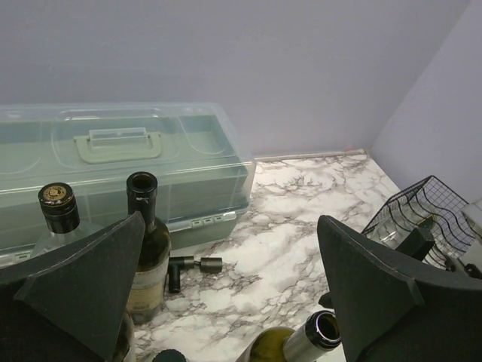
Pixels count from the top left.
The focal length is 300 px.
Is the strip of image to the left of the wine bottle at (146, 297) narrower than the strip to its right?
yes
Should someone behind the camera, looking the same way, grab the plastic box at (86, 146) with their left or right hand to avoid reaching across their body?
left
